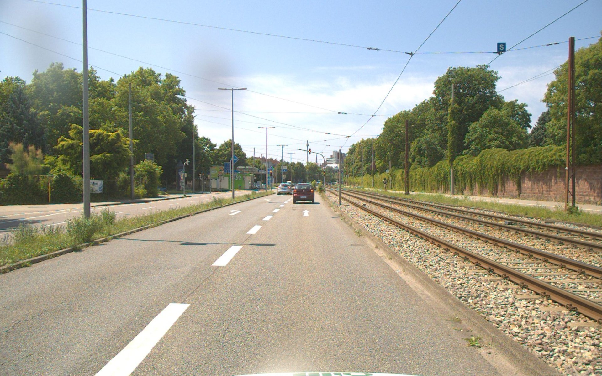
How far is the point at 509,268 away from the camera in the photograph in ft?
26.1

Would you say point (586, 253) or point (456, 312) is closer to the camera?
point (456, 312)

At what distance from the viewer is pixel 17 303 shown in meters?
6.27

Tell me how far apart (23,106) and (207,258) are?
7235 centimetres

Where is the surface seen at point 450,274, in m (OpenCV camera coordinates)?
(2.33, 1.37, 8.18)

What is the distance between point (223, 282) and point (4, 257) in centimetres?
445

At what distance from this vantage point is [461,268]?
859cm

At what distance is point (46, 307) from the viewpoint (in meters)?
5.94

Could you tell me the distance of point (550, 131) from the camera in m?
39.2

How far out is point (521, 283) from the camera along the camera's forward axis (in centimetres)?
710

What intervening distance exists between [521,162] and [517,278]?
2950cm

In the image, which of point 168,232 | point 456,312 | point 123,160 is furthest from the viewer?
point 123,160

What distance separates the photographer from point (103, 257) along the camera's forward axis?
10148 mm

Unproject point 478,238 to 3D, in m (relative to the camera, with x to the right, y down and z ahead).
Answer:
(4.52, 1.35, 13.26)

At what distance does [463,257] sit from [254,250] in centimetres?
444

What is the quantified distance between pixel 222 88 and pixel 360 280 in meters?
34.8

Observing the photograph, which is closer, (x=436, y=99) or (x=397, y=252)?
(x=397, y=252)

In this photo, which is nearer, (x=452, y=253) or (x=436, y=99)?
(x=452, y=253)

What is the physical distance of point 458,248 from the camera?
10.6m

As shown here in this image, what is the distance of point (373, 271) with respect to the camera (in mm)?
8485

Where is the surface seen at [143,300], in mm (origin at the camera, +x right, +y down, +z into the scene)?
(-2068, 1408, 6456)

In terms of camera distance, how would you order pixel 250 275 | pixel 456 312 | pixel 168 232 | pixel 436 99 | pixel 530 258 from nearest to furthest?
pixel 456 312
pixel 250 275
pixel 530 258
pixel 168 232
pixel 436 99

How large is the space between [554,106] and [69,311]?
2708cm
